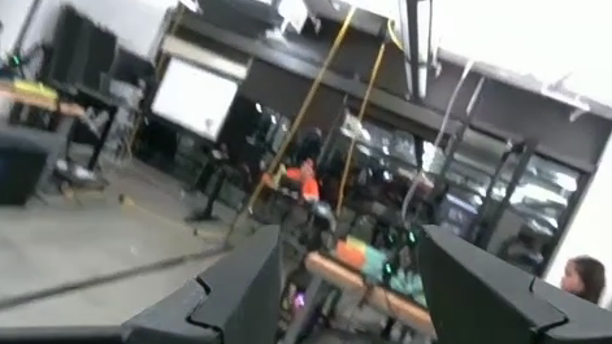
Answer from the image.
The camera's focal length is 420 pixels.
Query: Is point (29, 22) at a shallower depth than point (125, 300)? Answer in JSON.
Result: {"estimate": false}
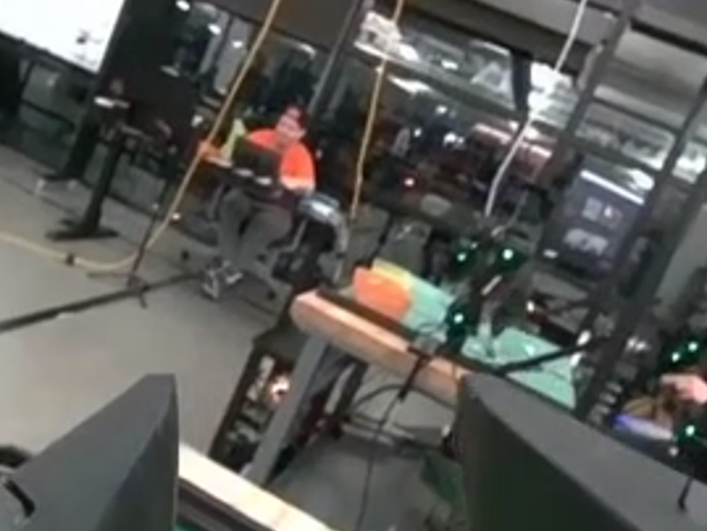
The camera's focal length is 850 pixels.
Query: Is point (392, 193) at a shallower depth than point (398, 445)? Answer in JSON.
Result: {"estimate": false}
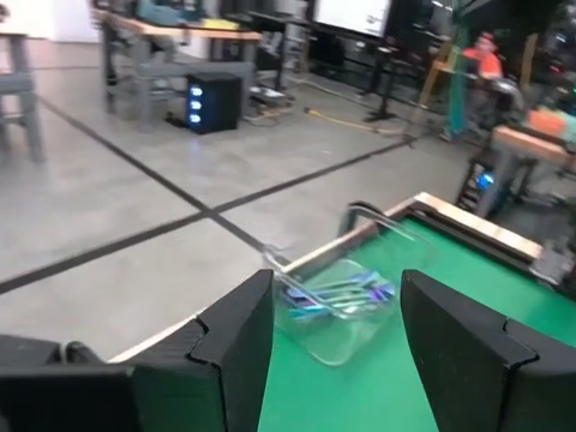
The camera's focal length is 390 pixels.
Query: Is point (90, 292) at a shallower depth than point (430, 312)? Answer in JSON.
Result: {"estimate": false}
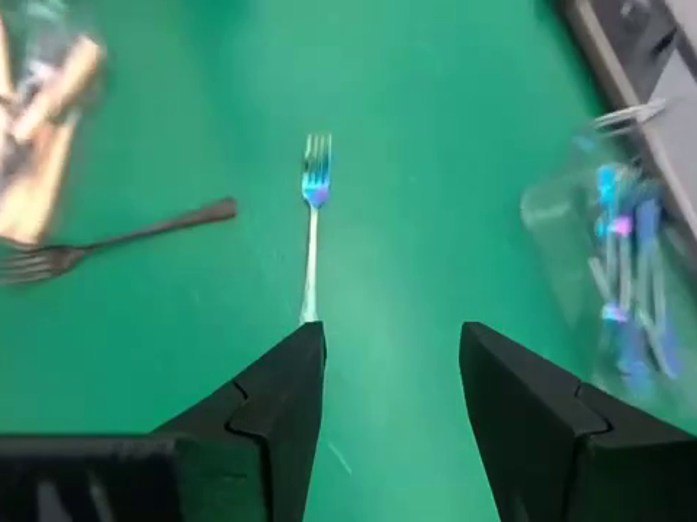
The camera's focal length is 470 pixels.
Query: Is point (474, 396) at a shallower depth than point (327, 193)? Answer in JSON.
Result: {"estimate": true}
